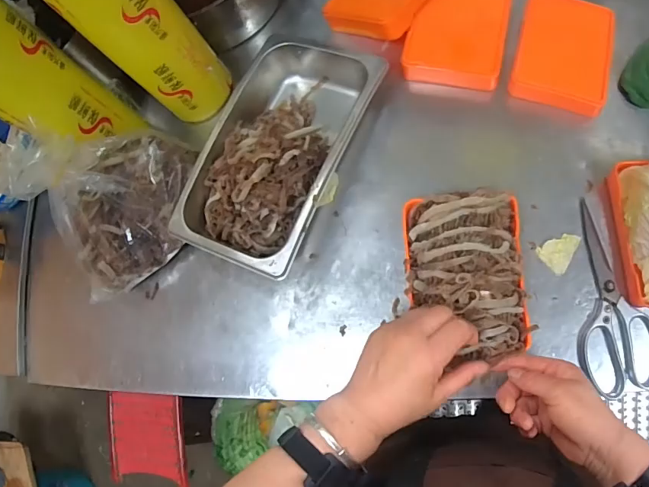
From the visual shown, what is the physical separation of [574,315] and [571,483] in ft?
0.609

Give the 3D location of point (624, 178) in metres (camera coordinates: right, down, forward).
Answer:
(0.312, -0.081, 0.426)

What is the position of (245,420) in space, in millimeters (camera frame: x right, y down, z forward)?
(-213, 423, 1102)

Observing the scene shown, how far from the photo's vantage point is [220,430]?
98.0cm

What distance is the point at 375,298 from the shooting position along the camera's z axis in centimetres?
49.6

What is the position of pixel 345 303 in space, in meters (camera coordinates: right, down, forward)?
(0.022, 0.064, 0.505)

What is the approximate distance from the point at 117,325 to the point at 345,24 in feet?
1.489

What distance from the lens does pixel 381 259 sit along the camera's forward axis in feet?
1.644

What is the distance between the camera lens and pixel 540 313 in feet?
1.490

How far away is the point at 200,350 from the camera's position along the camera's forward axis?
0.535m

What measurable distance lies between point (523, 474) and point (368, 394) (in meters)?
0.156

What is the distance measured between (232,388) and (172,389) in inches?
3.34

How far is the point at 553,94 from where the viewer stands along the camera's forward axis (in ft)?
1.580

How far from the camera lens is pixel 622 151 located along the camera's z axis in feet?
1.538

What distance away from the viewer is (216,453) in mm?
980

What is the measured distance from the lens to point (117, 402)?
109.5 cm

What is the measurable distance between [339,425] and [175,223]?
0.935 ft
